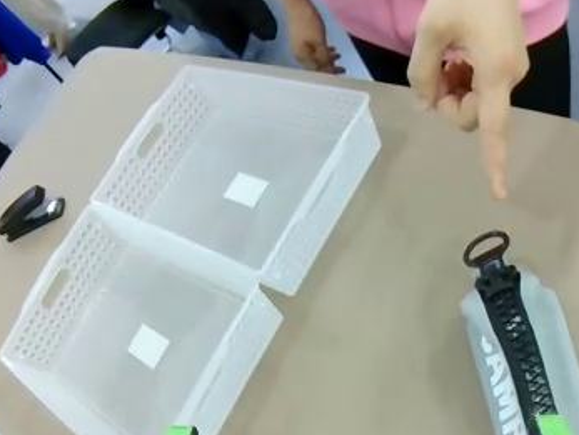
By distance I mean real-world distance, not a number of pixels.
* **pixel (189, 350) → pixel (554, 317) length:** 362mm.
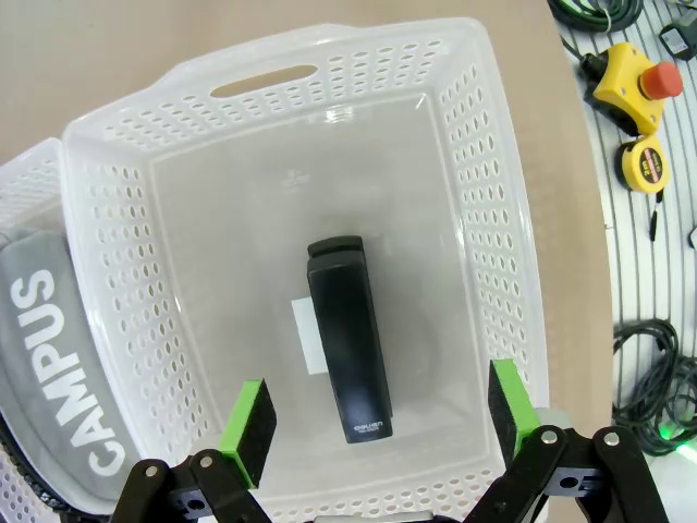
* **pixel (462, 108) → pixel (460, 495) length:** 245mm.
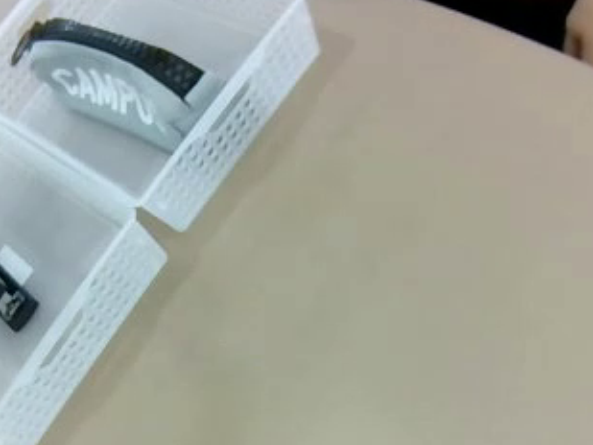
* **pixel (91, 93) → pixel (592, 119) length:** 417mm.
